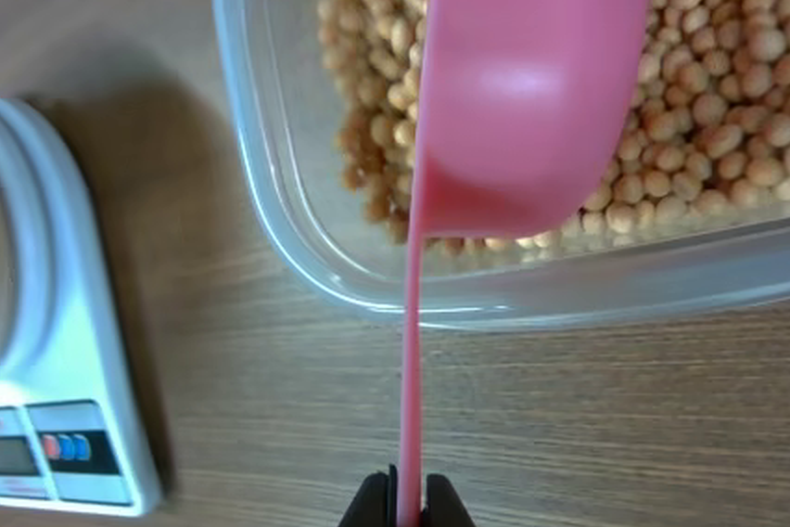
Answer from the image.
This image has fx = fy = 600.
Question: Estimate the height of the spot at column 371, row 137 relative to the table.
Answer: 4.4 cm

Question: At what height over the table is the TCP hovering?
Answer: 10.3 cm

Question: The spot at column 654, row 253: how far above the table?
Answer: 6.4 cm

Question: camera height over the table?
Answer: 18.0 cm

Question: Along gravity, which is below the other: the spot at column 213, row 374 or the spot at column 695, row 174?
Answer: the spot at column 213, row 374

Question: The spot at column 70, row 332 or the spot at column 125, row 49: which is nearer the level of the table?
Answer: the spot at column 125, row 49

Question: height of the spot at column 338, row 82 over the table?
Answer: 4.8 cm

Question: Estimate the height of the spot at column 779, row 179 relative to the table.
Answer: 4.2 cm

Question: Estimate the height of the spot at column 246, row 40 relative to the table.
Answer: 7.1 cm

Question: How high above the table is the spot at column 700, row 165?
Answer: 3.8 cm

